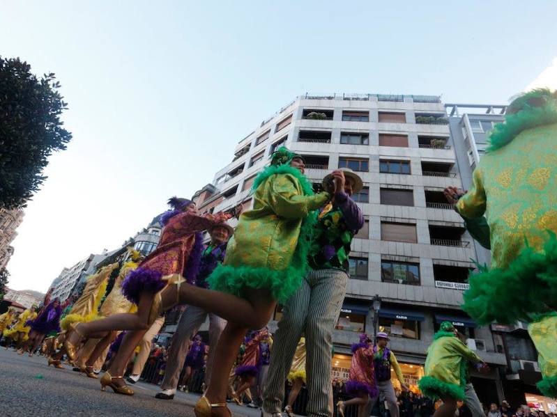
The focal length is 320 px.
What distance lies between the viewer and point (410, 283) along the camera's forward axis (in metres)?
20.1

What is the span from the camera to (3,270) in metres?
37.8

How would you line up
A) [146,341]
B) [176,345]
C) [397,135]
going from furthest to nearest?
[397,135], [146,341], [176,345]

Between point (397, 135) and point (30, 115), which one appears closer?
point (30, 115)

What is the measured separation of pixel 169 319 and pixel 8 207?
20.1 metres

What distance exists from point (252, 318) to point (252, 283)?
27 centimetres

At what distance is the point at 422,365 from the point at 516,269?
1999cm

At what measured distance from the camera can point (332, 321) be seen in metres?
2.71

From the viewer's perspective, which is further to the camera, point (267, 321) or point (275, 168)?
point (275, 168)

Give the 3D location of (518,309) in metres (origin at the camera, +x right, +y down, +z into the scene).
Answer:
(0.98, 0.41, 1.29)

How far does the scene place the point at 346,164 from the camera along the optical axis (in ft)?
86.7

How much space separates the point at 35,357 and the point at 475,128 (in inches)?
1278

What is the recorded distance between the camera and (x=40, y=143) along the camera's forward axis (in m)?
11.0

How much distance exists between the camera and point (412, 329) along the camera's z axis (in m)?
19.4

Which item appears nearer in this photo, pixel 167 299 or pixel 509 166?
pixel 509 166

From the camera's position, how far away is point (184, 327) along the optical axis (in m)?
3.97

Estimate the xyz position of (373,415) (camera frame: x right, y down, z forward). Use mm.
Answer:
(3621, 7936, 12146)

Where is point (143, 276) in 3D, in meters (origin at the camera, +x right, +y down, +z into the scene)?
(-1.08, 0.55, 2.57)

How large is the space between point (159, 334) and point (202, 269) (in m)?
27.5

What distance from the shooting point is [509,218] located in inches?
56.2

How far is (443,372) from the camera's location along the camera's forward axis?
4437 millimetres

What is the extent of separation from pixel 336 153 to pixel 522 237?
26081 mm

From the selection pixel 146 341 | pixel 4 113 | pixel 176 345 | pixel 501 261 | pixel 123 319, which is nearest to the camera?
pixel 501 261
